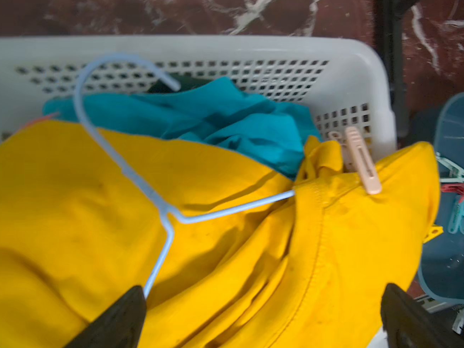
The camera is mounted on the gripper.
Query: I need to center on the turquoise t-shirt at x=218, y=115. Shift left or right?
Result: left
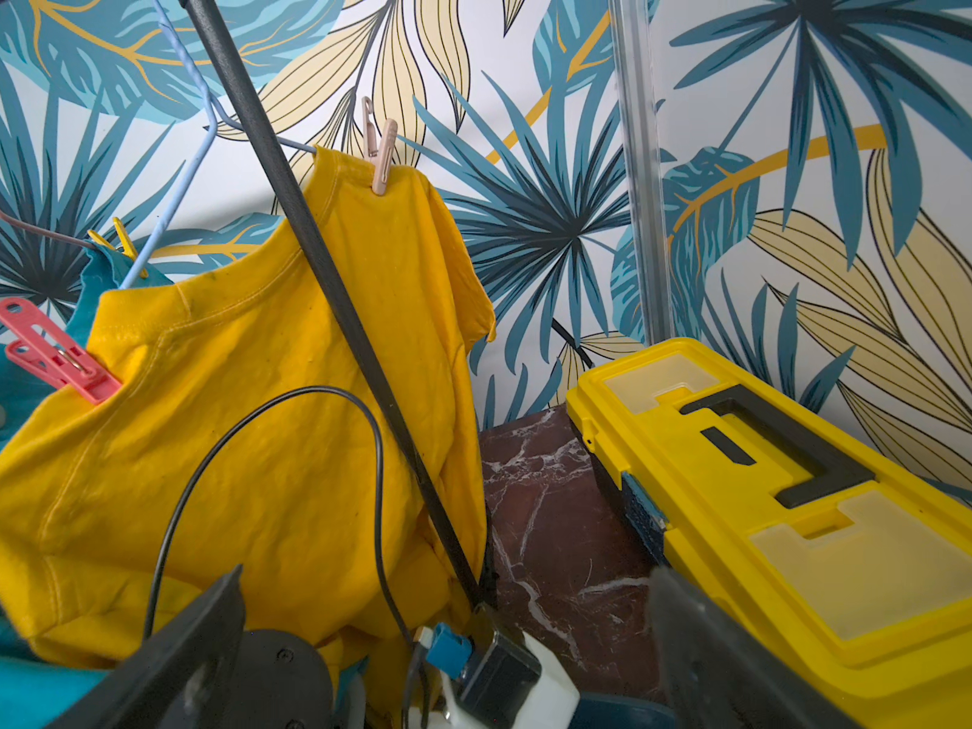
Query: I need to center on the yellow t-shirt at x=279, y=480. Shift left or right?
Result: left
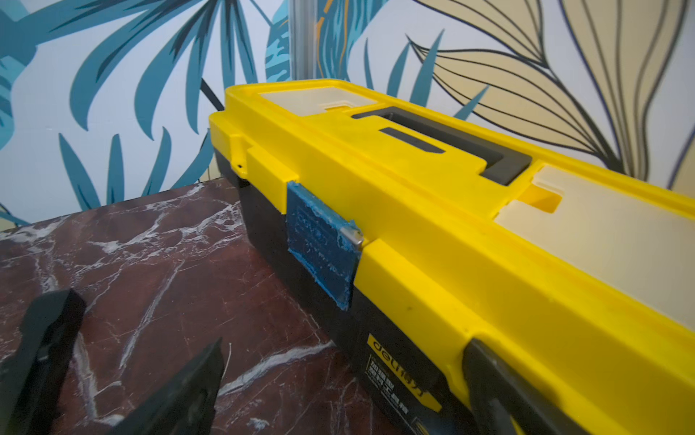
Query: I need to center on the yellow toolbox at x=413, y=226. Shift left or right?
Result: right
